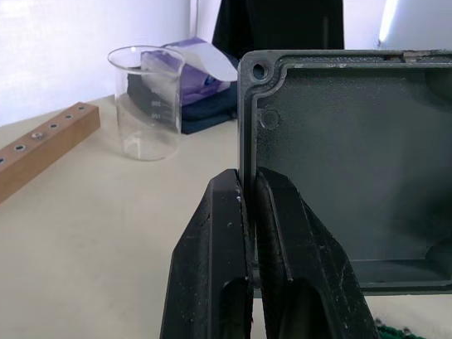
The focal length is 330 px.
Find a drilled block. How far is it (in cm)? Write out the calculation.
Location: (23, 156)
Edge pixels: (18, 138), (39, 173)
Size in pixels = sqrt((39 - 18)^2 + (173 - 138)^2) = 41 px
Real size: about 4.9 cm
Distance = focal length * real size / size in pixels = 330 * 4.9 / 41 = 39.4 cm
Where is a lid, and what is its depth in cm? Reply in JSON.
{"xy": [363, 162], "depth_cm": 10.7}
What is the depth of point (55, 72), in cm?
71.4
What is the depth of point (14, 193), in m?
0.353
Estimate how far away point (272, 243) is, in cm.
6.6
